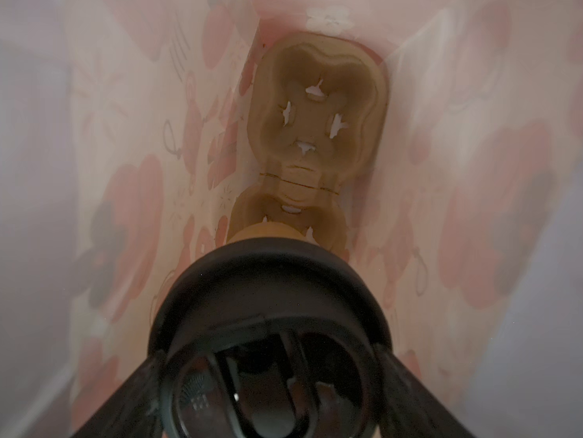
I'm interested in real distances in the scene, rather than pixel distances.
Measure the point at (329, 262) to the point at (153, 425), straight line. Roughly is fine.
roughly 73 mm

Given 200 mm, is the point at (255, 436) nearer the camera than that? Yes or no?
yes

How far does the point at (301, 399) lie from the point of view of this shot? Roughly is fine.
roughly 83 mm

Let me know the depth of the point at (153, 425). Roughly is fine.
roughly 80 mm

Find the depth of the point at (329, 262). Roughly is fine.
roughly 93 mm

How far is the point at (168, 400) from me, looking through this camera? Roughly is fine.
roughly 78 mm

